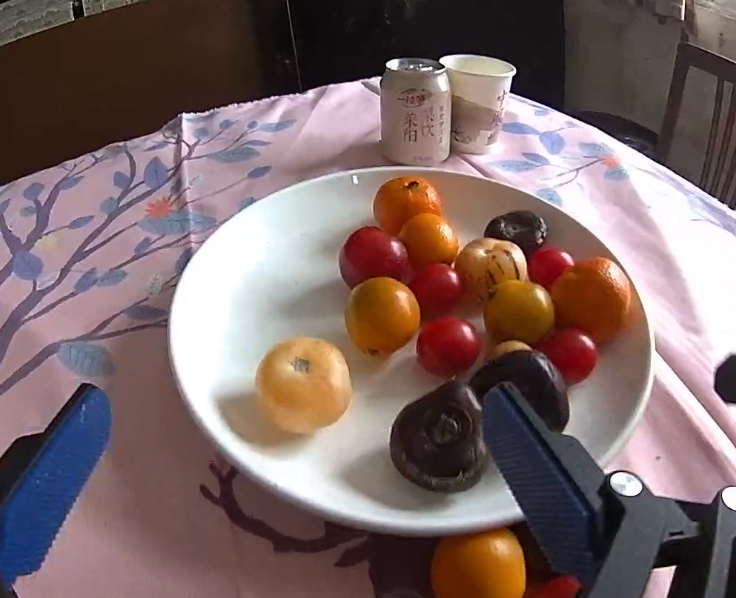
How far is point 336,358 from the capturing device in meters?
0.195

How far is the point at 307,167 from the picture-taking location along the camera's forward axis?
39.8 cm

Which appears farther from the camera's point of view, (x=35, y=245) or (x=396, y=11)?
(x=396, y=11)

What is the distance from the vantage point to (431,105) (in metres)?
0.360

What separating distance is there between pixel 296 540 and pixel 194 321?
0.117 metres

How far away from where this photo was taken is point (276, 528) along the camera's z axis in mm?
170

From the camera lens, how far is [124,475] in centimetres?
17.9

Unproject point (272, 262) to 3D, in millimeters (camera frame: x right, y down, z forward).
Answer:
(-59, -22, 277)

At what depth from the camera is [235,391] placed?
203mm

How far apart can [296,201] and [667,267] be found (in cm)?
27.8

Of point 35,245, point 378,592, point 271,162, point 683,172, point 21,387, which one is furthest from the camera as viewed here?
point 683,172

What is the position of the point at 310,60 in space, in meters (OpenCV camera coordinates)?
(-0.121, -0.563, 0.970)

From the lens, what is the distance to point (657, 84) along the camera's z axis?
1.135 meters

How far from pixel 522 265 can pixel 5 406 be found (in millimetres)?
305

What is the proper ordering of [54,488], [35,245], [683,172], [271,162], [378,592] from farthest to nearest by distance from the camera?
[683,172], [271,162], [35,245], [378,592], [54,488]

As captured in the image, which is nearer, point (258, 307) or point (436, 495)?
point (436, 495)

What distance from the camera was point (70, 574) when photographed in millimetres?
139

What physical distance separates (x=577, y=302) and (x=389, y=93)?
9.73 inches

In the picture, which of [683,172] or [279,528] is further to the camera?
[683,172]

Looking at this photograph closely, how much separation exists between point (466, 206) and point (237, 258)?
0.163 m

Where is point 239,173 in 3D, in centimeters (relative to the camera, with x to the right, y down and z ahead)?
(-11.4, -11.3, 38.8)

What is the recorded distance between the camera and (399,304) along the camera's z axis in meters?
0.218

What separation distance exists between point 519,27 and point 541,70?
0.571 feet
